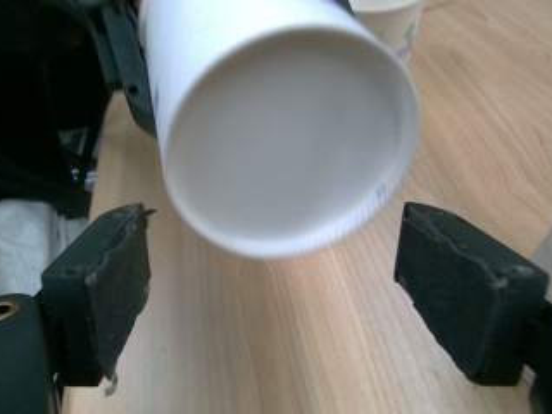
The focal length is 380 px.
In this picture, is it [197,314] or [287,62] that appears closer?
[287,62]

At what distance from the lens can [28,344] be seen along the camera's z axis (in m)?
0.053

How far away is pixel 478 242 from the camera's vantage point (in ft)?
0.257

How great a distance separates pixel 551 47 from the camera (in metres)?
0.349

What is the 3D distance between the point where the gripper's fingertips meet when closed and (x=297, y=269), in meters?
0.137

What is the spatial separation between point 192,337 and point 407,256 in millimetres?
170

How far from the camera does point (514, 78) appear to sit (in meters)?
0.330

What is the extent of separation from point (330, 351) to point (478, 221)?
127 mm

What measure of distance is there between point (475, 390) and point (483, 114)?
211mm

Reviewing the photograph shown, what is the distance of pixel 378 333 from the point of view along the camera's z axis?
8.41 inches

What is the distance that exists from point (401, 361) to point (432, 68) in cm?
26.9

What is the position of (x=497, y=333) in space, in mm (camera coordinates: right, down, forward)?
(39, 22, 69)

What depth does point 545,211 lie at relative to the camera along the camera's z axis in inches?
9.77

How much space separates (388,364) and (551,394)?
0.487ft

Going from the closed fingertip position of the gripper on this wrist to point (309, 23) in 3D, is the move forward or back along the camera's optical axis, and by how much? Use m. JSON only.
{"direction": "back", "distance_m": 0.022}

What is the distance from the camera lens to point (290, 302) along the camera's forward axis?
0.232 meters

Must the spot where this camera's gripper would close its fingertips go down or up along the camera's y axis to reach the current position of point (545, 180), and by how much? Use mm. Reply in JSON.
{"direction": "up", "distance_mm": 24}

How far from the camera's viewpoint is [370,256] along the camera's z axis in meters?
0.244

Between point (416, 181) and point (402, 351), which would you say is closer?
point (402, 351)

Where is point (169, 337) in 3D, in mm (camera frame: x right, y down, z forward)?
(-66, 81, 228)

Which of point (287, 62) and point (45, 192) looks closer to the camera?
point (287, 62)

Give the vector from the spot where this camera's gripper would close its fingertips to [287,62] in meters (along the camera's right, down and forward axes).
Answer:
(0.004, -0.044, -0.014)

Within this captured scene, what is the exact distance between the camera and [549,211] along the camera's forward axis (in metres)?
0.248

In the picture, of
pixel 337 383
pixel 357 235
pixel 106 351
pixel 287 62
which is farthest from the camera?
pixel 357 235

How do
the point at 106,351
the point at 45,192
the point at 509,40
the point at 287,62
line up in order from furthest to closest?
the point at 509,40 > the point at 45,192 > the point at 287,62 > the point at 106,351

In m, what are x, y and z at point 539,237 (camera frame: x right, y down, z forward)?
(0.157, 0.018, 0.238)

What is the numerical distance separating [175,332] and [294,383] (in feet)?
0.259
